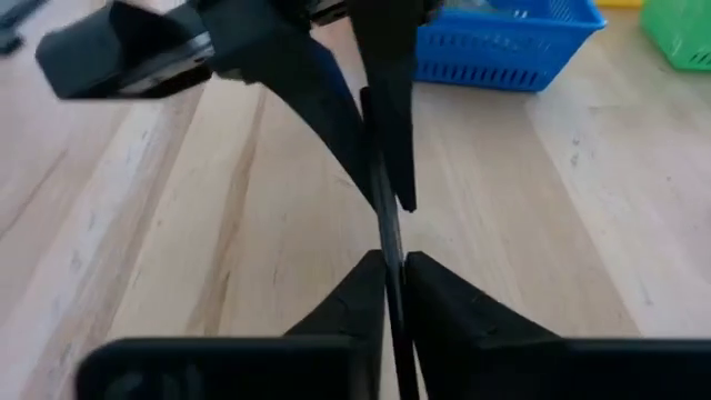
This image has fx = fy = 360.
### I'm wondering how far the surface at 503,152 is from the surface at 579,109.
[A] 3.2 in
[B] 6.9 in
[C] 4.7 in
A

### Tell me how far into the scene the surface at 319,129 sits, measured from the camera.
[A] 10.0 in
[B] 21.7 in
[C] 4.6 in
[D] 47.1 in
C

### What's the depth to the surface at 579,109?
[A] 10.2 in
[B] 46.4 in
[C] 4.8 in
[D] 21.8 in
A

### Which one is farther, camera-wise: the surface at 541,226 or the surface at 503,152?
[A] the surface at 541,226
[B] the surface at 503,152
B

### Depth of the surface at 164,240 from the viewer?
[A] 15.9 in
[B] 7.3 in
B

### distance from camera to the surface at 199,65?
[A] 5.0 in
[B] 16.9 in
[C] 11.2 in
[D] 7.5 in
A

